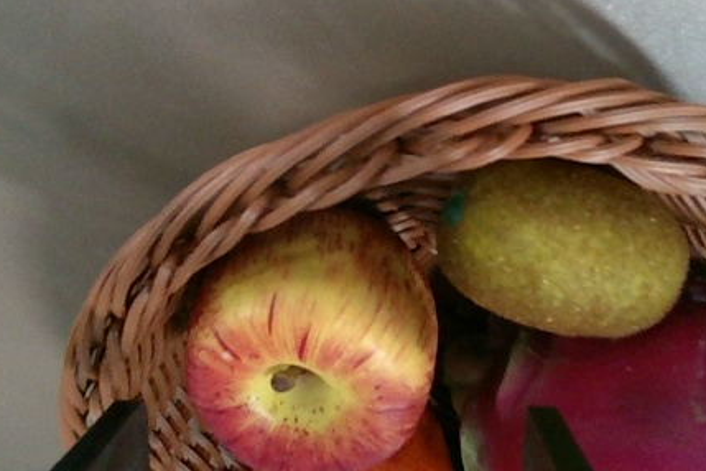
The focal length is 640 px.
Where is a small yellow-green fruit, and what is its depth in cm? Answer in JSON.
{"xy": [565, 246], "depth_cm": 15.2}
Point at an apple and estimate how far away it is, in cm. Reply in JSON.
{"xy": [310, 368], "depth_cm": 16.0}
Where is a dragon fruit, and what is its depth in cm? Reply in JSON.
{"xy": [668, 422], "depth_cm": 16.3}
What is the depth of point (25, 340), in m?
0.246
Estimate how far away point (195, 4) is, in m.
0.179
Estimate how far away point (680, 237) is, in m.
0.165
